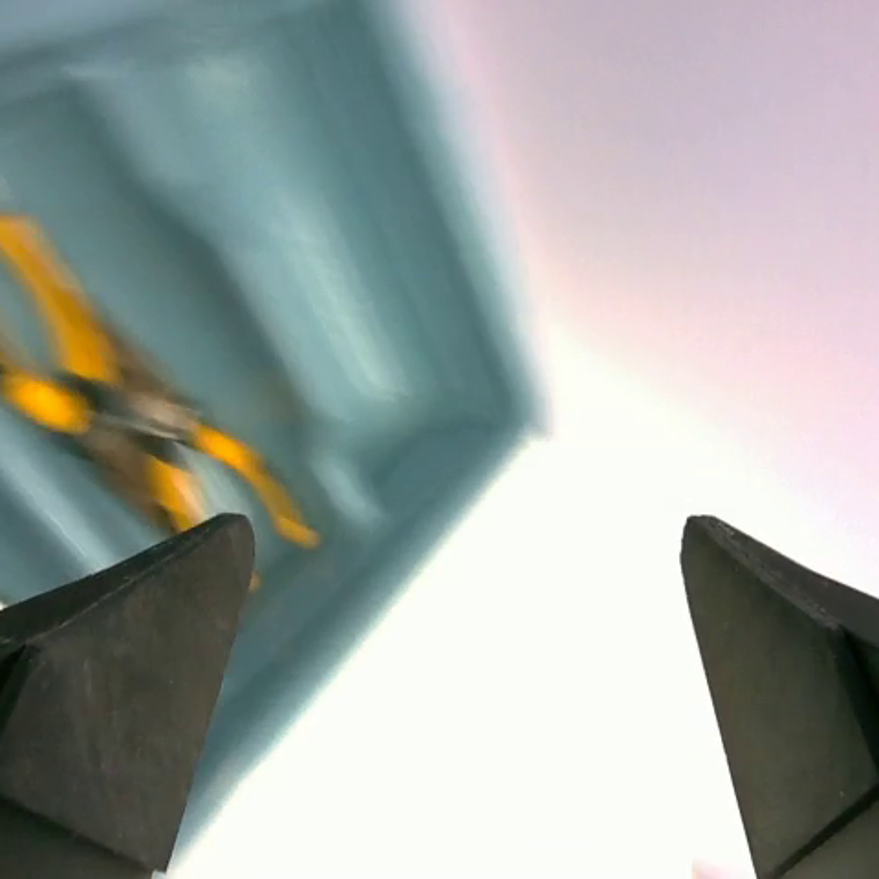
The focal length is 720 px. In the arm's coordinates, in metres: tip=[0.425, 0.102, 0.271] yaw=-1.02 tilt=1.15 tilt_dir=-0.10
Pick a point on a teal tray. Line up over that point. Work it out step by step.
Teal tray: pixel (244, 182)
Spot straight below the gripper: (9, 465)
Gap right in the picture ≈ 0.111 m
Gap up in the picture ≈ 0.138 m
Picture right, in the arm's axes = (cos(yaw), sin(yaw)) = (cos(-1.02), sin(-1.02)) = (0.523, -0.852)
Picture up, in the arm's axes = (-sin(yaw), cos(yaw)) = (0.852, 0.523)
Move = gap right × picture right + gap up × picture up = 0.111 × (0.523, -0.852) + 0.138 × (0.852, 0.523) = (0.176, -0.022) m
New position = tip + move = (0.425, 0.102) + (0.176, -0.022) = (0.601, 0.080) m
Distance to move = √(0.176² + (-0.022)²) = 0.177 m
Lined up before the move (within 0.02 m)? 0.177 ≥ 0.02, so no
